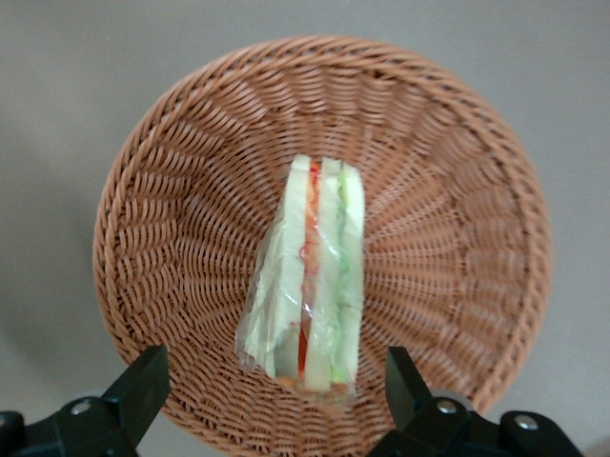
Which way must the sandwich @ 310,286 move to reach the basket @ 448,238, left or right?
right
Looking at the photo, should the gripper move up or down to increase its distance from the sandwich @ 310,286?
down
